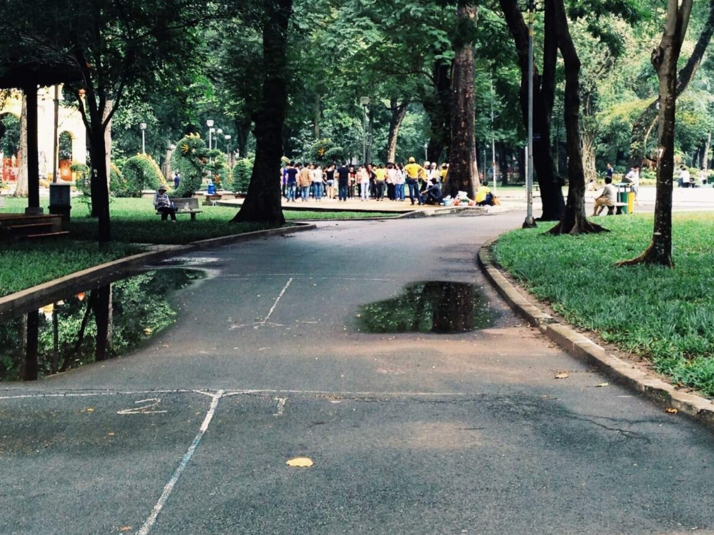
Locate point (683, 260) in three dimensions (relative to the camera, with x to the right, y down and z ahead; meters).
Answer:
(4.81, -0.11, 14.14)

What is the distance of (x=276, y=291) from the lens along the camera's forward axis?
1267 cm

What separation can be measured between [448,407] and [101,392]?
2.53 m

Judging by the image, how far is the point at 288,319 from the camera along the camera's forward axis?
34.2ft

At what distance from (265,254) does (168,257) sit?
5.72 ft

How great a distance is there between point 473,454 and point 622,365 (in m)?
2.60

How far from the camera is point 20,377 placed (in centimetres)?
768

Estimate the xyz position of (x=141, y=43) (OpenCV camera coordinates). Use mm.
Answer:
(-3961, -4120, 17405)

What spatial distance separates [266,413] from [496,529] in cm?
238

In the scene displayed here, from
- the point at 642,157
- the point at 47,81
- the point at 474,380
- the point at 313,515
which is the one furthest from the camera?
the point at 642,157

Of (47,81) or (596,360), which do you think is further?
(47,81)

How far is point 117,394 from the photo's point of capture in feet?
23.1

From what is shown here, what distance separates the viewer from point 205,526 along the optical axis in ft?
14.4

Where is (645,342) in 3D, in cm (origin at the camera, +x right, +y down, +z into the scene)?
(243, 62, 816)

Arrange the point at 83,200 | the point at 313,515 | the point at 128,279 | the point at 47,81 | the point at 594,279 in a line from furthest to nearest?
the point at 83,200 > the point at 47,81 > the point at 128,279 > the point at 594,279 > the point at 313,515

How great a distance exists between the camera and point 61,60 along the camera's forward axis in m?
17.8

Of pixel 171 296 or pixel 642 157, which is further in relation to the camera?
pixel 642 157

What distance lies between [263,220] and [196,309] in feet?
44.9

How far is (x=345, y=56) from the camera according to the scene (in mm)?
35082

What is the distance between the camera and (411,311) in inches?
437

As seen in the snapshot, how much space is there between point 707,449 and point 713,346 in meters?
2.39

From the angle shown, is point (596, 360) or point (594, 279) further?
point (594, 279)

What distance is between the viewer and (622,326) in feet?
29.4
